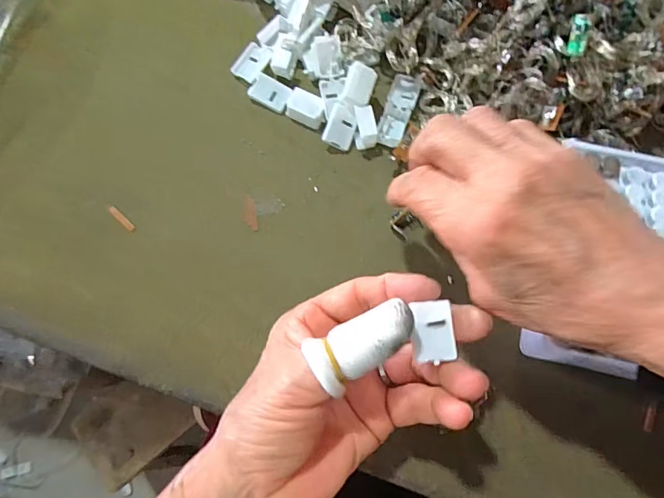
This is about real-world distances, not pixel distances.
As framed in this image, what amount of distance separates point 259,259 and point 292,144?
8.4 cm

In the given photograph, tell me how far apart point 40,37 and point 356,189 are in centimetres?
25.3

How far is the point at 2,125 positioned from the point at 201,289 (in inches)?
7.11

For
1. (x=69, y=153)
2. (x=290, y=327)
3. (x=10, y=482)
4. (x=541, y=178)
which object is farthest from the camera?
(x=10, y=482)

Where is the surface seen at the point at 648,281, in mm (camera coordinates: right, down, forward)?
(118, 12, 165)

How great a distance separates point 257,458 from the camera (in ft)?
0.60

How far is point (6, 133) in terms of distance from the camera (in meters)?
0.30

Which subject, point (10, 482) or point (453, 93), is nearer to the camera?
point (453, 93)

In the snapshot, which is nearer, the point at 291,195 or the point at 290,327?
the point at 290,327

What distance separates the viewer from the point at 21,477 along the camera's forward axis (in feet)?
2.99

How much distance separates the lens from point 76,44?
31.7 cm

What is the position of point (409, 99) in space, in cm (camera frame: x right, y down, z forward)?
(5.4, -10.5, 30.9)

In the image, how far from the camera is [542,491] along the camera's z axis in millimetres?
254

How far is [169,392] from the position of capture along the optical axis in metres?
0.26

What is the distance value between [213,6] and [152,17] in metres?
0.05

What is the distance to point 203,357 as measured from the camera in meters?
0.27

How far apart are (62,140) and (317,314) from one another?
21.9 centimetres

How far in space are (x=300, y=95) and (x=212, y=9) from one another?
0.11m

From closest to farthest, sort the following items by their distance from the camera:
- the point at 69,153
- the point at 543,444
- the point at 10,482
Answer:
the point at 543,444, the point at 69,153, the point at 10,482

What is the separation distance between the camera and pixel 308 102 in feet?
0.98

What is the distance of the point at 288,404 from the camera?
181 millimetres

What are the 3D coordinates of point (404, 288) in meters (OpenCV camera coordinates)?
(0.034, 0.018, 0.209)

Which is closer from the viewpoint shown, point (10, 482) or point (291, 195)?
point (291, 195)
